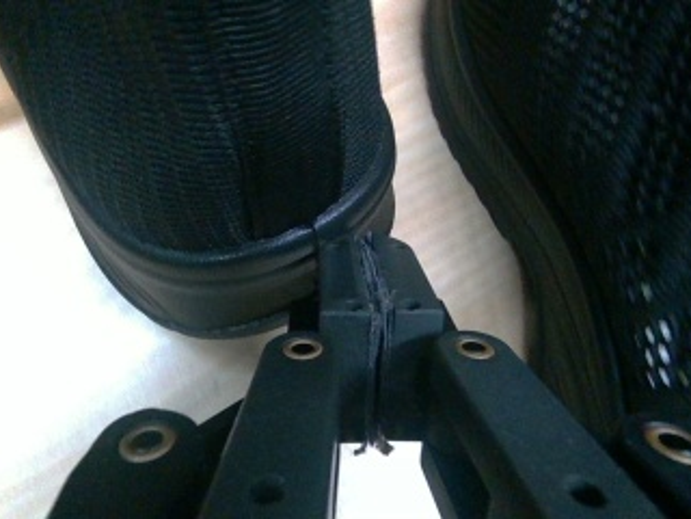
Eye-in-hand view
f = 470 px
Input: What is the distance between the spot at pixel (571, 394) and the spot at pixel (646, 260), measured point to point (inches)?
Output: 1.7 inches.
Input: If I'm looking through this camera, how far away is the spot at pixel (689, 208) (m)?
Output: 0.094 meters.
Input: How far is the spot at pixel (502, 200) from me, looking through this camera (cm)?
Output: 15.1 centimeters.
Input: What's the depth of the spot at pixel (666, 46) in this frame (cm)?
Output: 10.1 centimeters.
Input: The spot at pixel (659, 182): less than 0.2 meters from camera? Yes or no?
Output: Yes.
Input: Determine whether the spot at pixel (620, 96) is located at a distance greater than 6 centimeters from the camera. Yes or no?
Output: Yes.
